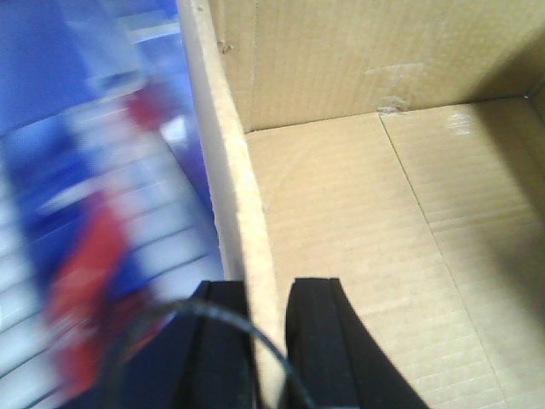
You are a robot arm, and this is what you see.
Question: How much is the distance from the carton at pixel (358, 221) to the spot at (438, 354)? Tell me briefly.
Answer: It's about 10.2 centimetres.

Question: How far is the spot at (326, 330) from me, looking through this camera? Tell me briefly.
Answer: 8.2 centimetres.

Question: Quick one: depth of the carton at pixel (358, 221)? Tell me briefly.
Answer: Approximately 31.7 centimetres.

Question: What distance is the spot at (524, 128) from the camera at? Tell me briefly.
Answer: It's 37.2 centimetres away.

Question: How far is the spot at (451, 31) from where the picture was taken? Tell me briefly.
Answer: It's 29.6 centimetres away.

